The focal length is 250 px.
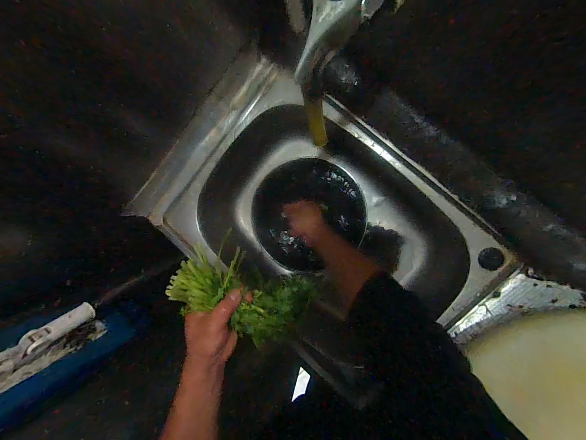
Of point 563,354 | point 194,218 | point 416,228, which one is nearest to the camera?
point 563,354

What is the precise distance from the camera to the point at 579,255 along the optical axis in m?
0.373

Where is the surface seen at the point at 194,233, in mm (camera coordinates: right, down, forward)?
(-214, 29, 551)

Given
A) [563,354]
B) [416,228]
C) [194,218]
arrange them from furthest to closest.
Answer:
[416,228] > [194,218] > [563,354]

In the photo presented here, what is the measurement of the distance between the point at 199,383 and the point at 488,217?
51.5cm

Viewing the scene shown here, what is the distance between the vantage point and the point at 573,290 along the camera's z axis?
0.376m

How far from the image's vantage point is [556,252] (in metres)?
0.393

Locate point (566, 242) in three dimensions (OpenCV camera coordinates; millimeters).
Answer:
(413, 33, 384)

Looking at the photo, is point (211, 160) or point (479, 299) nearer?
point (479, 299)

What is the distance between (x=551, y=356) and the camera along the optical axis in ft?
1.246

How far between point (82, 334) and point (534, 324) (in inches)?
30.40

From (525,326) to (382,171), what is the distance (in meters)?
0.388

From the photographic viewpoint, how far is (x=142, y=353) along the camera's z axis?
576mm

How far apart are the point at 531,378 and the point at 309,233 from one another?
1.439 feet

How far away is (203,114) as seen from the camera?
48.5 cm

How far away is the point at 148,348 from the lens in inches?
23.14

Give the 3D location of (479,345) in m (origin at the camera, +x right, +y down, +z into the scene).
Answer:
(0.311, 0.208, 0.425)

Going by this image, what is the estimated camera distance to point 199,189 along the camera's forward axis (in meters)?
0.543

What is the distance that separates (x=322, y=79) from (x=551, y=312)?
1.698ft

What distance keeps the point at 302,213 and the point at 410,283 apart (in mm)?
314

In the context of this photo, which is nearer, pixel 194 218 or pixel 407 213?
pixel 194 218

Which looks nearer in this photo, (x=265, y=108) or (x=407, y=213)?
(x=265, y=108)

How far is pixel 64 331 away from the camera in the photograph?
40.9 centimetres
